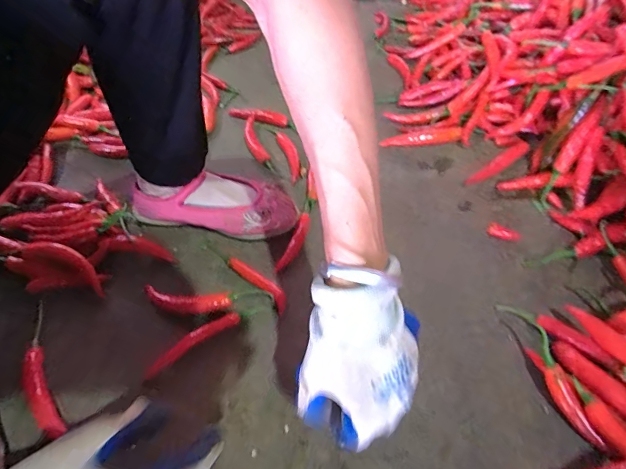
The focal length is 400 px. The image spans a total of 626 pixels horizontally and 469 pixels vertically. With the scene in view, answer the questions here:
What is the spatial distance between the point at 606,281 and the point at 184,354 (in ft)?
1.660

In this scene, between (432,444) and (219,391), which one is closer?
(432,444)

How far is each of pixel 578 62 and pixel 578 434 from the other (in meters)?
0.480

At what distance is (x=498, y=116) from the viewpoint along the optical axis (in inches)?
25.94

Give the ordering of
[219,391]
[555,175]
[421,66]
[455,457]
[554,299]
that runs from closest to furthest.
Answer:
[455,457]
[219,391]
[554,299]
[555,175]
[421,66]

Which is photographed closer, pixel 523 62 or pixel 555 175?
pixel 555 175

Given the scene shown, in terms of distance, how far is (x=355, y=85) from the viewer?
0.244 m

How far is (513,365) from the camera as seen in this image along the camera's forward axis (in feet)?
1.344

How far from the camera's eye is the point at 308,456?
372 mm

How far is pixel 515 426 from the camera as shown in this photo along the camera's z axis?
0.377m

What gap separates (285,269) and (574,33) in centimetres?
55.2

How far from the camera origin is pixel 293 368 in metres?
0.432

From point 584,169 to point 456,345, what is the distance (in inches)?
12.22

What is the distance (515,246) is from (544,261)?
0.038 m

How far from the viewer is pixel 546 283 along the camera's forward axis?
475 mm

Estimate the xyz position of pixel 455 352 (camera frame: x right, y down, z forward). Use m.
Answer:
(0.156, 0.128, 0.428)

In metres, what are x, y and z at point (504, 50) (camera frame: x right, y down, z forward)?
(0.328, -0.315, 0.666)

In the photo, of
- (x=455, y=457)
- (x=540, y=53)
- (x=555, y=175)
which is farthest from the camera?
(x=540, y=53)

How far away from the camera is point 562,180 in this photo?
1.804 ft

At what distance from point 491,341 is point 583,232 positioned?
0.683 ft

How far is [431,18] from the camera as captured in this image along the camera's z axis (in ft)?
2.972

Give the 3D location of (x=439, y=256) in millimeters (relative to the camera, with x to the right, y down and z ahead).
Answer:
(166, 29, 514)

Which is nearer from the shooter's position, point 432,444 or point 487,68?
point 432,444
